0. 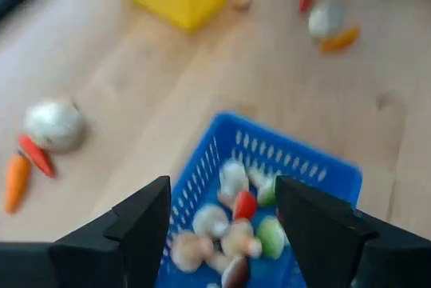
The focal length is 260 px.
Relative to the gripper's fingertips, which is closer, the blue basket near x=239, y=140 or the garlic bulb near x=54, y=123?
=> The blue basket.
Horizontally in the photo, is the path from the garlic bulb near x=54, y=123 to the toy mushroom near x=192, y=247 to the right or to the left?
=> Right.
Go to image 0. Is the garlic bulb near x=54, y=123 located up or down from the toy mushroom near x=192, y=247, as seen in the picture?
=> Up.
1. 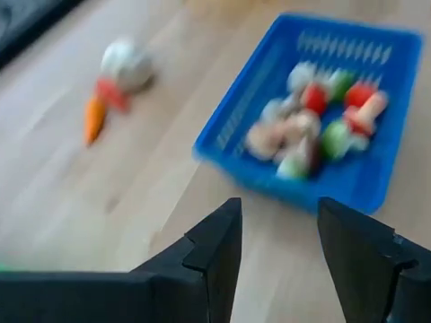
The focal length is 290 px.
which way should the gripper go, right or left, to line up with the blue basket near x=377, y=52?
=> Right.
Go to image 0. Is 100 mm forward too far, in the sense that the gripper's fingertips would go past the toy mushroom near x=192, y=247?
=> Yep.
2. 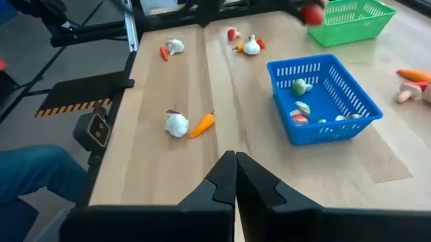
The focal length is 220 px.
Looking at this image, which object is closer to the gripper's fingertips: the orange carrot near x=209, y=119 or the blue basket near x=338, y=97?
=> The orange carrot.
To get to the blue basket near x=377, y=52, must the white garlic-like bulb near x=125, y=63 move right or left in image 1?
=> Right.
